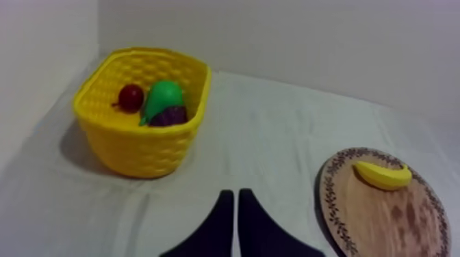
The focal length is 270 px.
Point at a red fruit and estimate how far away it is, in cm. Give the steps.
Pixel: (130, 96)
Endpoints: (129, 113), (132, 84)
Span in pixels = √((132 − 129)² + (113 − 84)²) = 29 px
Actual span ≈ 5.2 cm
Distance = focal length × actual span ÷ span in pixels = 270 × 5.2 ÷ 29 = 48.4 cm
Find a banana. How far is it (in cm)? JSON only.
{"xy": [382, 174], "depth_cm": 40.8}
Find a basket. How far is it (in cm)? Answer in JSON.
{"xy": [144, 140], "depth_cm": 30.0}
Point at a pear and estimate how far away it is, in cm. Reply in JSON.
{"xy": [162, 100], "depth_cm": 43.4}
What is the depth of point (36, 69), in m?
0.391
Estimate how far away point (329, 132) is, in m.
0.529
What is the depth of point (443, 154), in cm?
52.3
